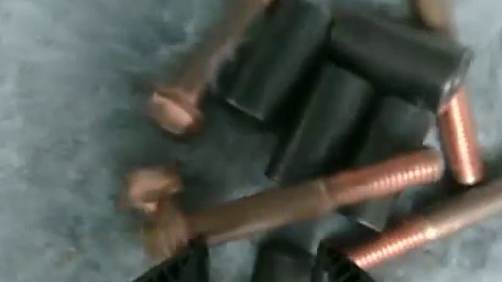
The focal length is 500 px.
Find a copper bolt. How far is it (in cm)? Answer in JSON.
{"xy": [274, 207], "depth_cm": 12.8}
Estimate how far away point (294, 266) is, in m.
0.14
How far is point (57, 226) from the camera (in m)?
0.14
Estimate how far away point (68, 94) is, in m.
0.14
